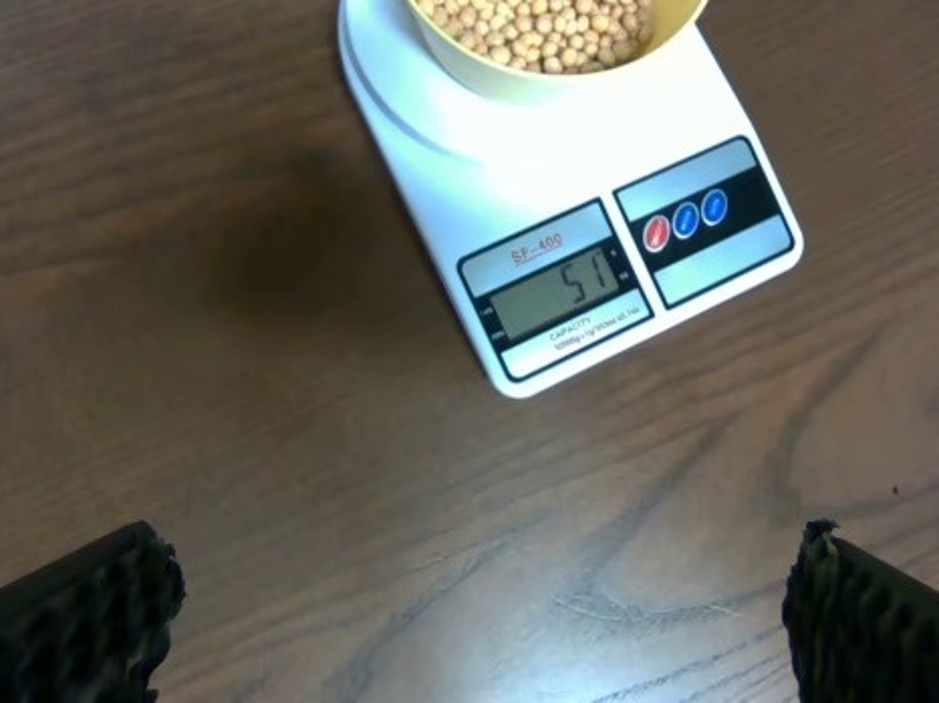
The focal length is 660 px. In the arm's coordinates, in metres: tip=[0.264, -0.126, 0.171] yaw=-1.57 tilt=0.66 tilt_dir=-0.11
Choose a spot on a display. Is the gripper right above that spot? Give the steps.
Display: at (561, 303)
Going straight down, the gripper lands at: (451, 509)
Offset right in the picture ≈ 0.042 m
Offset up in the picture ≈ 0.084 m
Picture right, in the arm's axes = (cos(yaw), sin(yaw)) = (cos(-1.57), sin(-1.57)) = (0.001, -1.000)
Picture up, in the arm's axes = (-sin(yaw), cos(yaw)) = (1.000, 0.001)
Move = offset right × picture right + offset up × picture up = 0.042 × (0.001, -1.000) + 0.084 × (1.000, 0.001) = (0.084, -0.042) m
Goal = tip + move = (0.264, -0.126) + (0.084, -0.042) = (0.348, -0.168) m
Distance to move = √(0.084² + (-0.042)²) = 0.094 m
Lined up (within 0.02 m)? 0.094 ≥ 0.02, so no
